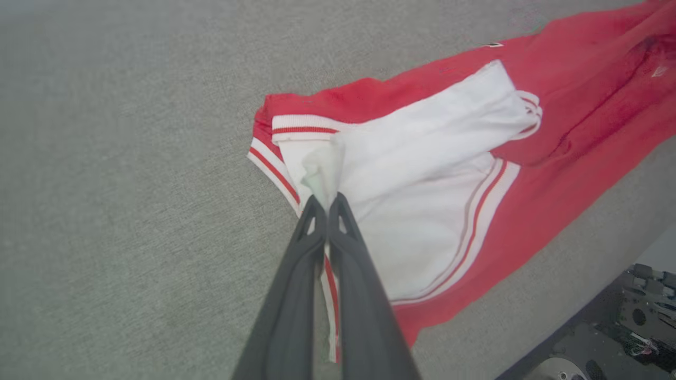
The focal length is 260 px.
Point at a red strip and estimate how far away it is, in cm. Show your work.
Location: (289, 130)
Edges: (272, 130), (337, 129)
Size in pixels = √((337 - 272)² + (130 - 129)²) = 65 px
Real size ≈ 4.5 cm
Distance from the camera = focal length · real size / size in pixels = 260 · 4.5 / 65 = 18.0 cm
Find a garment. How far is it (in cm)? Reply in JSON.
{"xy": [594, 65], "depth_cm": 20.9}
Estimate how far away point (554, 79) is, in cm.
20.2
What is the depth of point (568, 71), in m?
0.20
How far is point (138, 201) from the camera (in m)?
0.17
